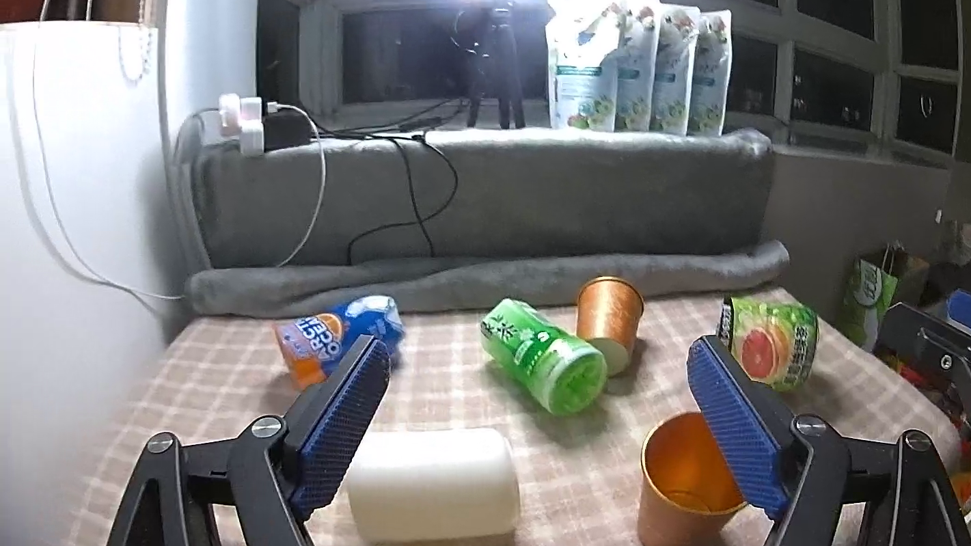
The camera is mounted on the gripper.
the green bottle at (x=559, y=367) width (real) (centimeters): 5.8
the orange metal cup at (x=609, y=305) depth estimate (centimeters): 39.1
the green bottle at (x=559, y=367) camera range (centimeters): 30.7
